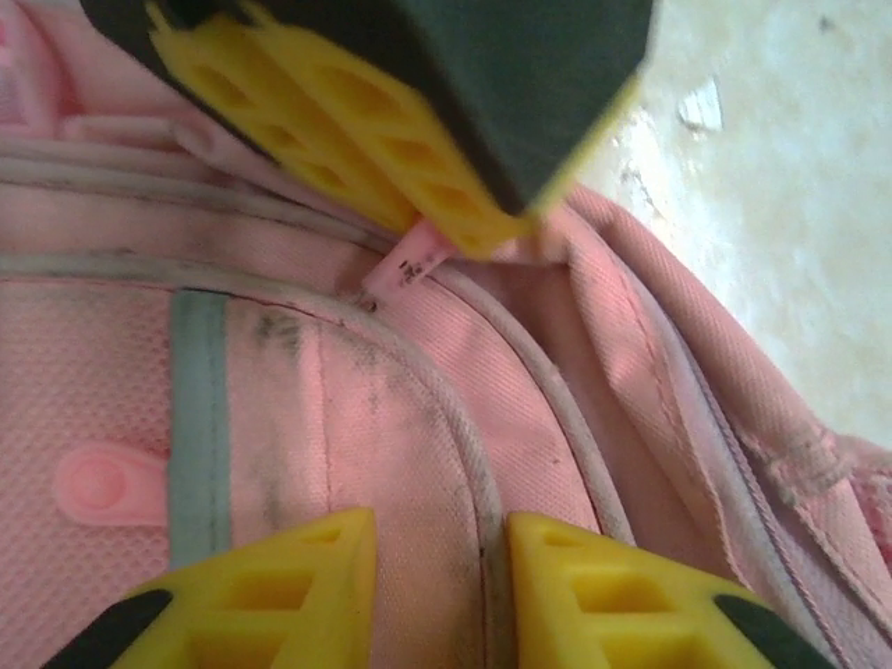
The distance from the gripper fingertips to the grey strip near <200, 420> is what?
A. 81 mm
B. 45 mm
B

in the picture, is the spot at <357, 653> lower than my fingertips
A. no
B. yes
B

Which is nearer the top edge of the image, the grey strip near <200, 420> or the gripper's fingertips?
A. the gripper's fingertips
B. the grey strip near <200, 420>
B

